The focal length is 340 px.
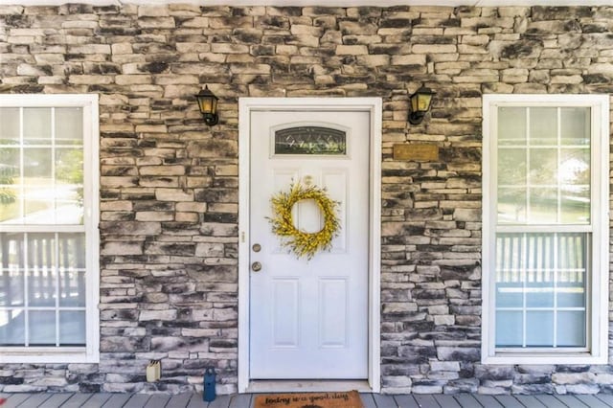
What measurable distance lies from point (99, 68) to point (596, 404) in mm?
4319

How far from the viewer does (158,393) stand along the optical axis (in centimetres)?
253

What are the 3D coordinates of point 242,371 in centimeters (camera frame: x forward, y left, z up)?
(254, 47, -124)

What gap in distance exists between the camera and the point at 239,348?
8.35 feet

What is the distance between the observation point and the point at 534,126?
2.62 metres

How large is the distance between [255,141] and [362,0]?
1.27 metres

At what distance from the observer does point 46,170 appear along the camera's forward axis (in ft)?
8.54

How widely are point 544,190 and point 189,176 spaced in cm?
270

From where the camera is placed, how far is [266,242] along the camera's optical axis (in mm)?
2639

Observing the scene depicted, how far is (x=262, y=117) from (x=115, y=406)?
2301 millimetres

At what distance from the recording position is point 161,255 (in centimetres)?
255

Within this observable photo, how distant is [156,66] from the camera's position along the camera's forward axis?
99.8 inches

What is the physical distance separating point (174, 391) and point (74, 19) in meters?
2.83

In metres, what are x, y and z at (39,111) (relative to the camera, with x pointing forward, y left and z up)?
(2.58, 2.00, 0.69)

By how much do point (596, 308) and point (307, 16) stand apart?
3.07m

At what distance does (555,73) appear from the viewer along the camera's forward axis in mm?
2553

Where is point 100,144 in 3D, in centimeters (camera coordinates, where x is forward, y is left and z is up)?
(253, 152, 44)

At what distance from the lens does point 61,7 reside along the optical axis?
2.52m
